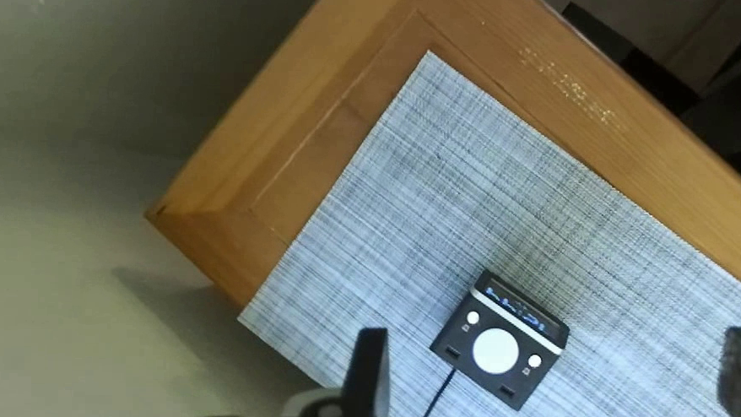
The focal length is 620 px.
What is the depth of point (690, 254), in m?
0.56
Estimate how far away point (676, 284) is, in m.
0.57
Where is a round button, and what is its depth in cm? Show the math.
Position in the image: (494, 345)
Opposite edges: (495, 327), (495, 373)
Size in pixels = 373 - 327 = 46 px
Real size ≈ 3.9 cm
Distance from the camera = focal length · real size / size in pixels = 620 · 3.9 / 46 = 52.6 cm
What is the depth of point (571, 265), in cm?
58.2
